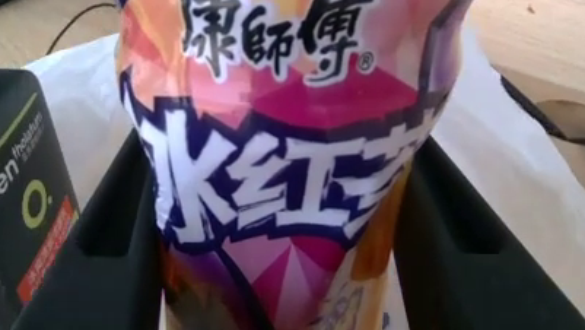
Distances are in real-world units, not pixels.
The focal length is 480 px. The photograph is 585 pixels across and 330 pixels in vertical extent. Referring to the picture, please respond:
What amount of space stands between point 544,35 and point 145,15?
30.3 centimetres

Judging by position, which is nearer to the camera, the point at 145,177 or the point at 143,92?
the point at 143,92

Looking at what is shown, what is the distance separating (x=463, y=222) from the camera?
9.3 centimetres

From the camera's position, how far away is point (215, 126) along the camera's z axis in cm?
6.8

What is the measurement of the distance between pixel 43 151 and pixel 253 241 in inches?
3.75

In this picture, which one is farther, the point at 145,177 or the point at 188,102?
the point at 145,177

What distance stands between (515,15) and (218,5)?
0.300 m

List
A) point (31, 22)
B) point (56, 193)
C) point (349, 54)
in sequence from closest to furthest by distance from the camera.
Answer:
point (349, 54), point (56, 193), point (31, 22)

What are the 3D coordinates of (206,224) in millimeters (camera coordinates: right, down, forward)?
(-15, 10, 79)

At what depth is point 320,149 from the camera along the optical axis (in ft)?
0.234

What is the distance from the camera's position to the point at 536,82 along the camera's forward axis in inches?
12.55

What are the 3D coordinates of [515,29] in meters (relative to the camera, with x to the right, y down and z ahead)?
(0.141, -0.087, 0.314)

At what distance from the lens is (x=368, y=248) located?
0.093 meters

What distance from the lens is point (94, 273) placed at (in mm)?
75

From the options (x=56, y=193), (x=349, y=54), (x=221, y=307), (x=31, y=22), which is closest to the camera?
(x=349, y=54)

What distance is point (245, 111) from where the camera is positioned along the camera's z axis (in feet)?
0.218

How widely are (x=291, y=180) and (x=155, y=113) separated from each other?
23mm

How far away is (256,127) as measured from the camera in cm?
6.8

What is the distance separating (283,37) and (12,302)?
0.118m

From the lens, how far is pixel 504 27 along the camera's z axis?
0.318m

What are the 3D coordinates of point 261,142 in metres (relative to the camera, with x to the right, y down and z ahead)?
(-0.005, -0.003, 0.069)

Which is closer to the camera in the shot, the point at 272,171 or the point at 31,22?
the point at 272,171

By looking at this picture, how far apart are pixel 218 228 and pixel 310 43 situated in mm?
35
